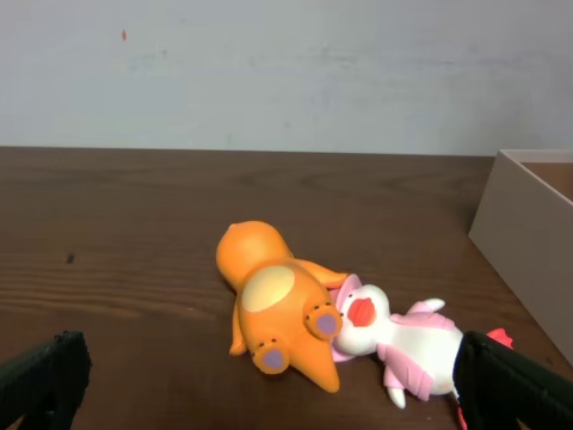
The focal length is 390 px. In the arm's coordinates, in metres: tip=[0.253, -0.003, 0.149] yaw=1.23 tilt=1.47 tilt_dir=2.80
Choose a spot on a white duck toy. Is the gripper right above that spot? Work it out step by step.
White duck toy: pixel (414, 339)
Going straight down, the gripper lands: below the picture
Offset right in the picture ≈ 0.102 m
Offset up in the picture ≈ 0.113 m
Picture right, in the arm's axes = (cos(yaw), sin(yaw)) = (cos(1.23), sin(1.23)) = (0.334, 0.942)
Picture up, in the arm's axes = (-sin(yaw), cos(yaw)) = (-0.942, 0.334)
Move = offset right × picture right + offset up × picture up = 0.102 × (0.334, 0.942) + 0.113 × (-0.942, 0.334) = (-0.072, 0.134) m
Goal = tip + move = (0.253, -0.003) + (-0.072, 0.134) = (0.181, 0.131) m
Distance to move = √((-0.072)² + 0.134²) = 0.152 m
Lined up (within 0.02 m)? 0.152 ≥ 0.02, so no
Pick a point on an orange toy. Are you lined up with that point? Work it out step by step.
Orange toy: pixel (288, 321)
Going straight down, the gripper lands: below the picture
Offset right in the picture ≈ 0.017 m
Offset up in the picture ≈ 0.110 m
Picture right, in the arm's axes = (cos(yaw), sin(yaw)) = (cos(1.23), sin(1.23)) = (0.334, 0.942)
Picture up, in the arm's axes = (-sin(yaw), cos(yaw)) = (-0.942, 0.334)
Move = offset right × picture right + offset up × picture up = 0.017 × (0.334, 0.942) + 0.110 × (-0.942, 0.334) = (-0.098, 0.053) m
Goal = tip + move = (0.253, -0.003) + (-0.098, 0.053) = (0.155, 0.050) m
Distance to move = √((-0.098)² + 0.053²) = 0.111 m
Lined up (within 0.02 m)? 0.111 ≥ 0.02, so no
